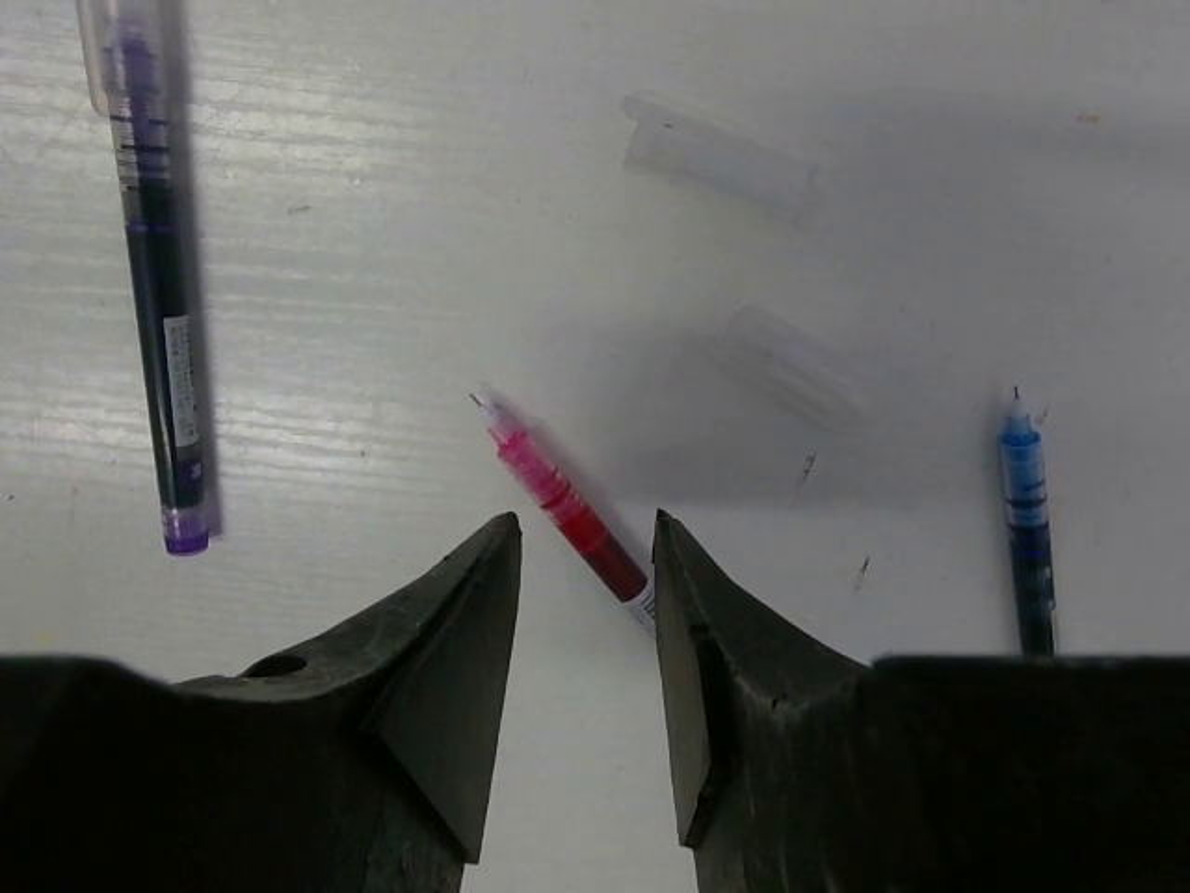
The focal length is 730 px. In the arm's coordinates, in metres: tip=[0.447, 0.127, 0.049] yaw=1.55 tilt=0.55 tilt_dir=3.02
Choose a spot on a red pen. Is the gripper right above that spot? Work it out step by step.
Red pen: pixel (523, 456)
Spot straight below the gripper: (580, 471)
Offset right in the picture ≈ -0.014 m
Offset up in the picture ≈ 0.007 m
Picture right, in the arm's axes = (cos(yaw), sin(yaw)) = (cos(1.55), sin(1.55)) = (0.021, 1.000)
Picture up, in the arm's axes = (-sin(yaw), cos(yaw)) = (-1.000, 0.021)
Move = offset right × picture right + offset up × picture up = -0.014 × (0.021, 1.000) + 0.007 × (-1.000, 0.021) = (-0.007, -0.014) m
Target = tip + move = (0.447, 0.127) + (-0.007, -0.014) = (0.440, 0.113) m
Distance to move = √((-0.007)² + (-0.014)²) = 0.016 m
Lined up (within 0.02 m)? 0.016 < 0.02, so yes
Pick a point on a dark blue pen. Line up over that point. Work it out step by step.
Dark blue pen: pixel (1023, 466)
Spot straight below the gripper: (580, 471)
Offset right in the picture ≈ 0.112 m
Offset up in the picture ≈ 0.000 m
Picture right, in the arm's axes = (cos(yaw), sin(yaw)) = (cos(1.55), sin(1.55)) = (0.021, 1.000)
Picture up, in the arm's axes = (-sin(yaw), cos(yaw)) = (-1.000, 0.021)
Move = offset right × picture right + offset up × picture up = 0.112 × (0.021, 1.000) + 0.000 × (-1.000, 0.021) = (0.002, 0.112) m
Target = tip + move = (0.447, 0.127) + (0.002, 0.112) = (0.449, 0.239) m
Distance to move = √(0.002² + 0.112²) = 0.112 m
Lined up already (within 0.02 m)? 0.112 ≥ 0.02, so no
